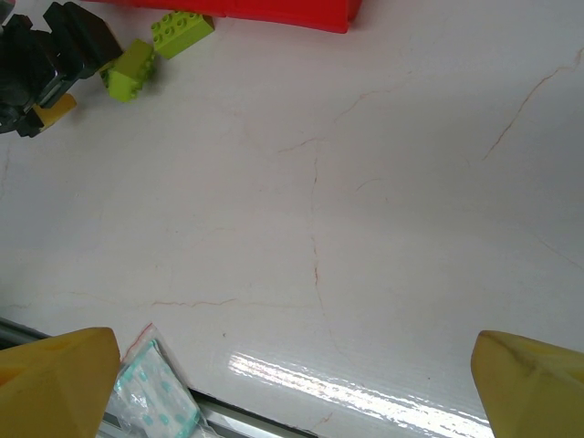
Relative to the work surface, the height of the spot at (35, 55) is 10.2 cm.
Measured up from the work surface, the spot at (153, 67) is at 0.0 cm.
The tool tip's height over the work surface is 17.9 cm.
